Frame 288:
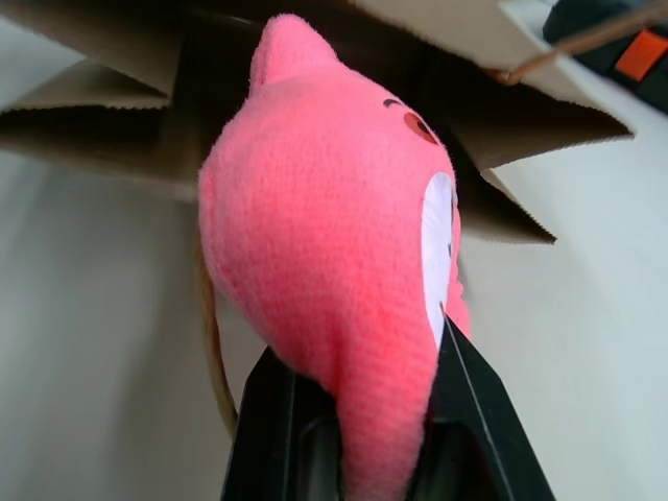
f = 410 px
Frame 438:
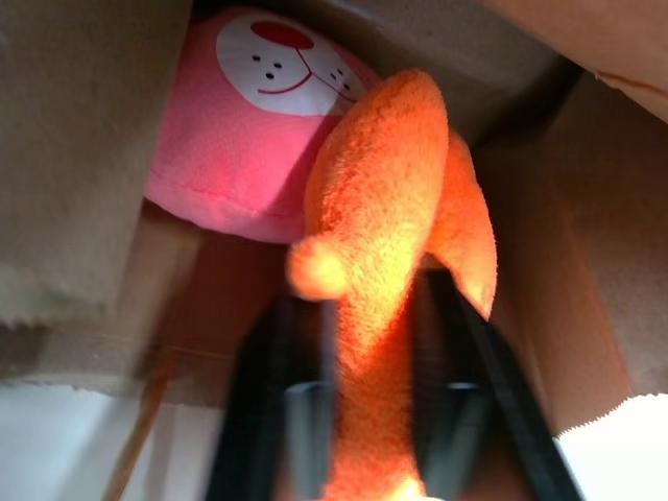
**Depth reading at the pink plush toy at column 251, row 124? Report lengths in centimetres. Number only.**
10.9

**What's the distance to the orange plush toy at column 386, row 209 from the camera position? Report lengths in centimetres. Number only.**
8.2

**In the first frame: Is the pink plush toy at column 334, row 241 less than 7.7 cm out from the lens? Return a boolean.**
true

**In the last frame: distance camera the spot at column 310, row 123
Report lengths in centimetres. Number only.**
11.4

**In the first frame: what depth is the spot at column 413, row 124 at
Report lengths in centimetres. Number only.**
7.3

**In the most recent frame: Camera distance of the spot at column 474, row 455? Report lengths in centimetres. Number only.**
6.4

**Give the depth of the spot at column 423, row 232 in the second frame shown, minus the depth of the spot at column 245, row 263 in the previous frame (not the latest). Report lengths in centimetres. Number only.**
2.8

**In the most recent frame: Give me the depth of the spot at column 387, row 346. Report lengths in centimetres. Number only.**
7.5

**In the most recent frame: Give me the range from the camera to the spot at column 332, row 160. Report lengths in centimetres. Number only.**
8.9

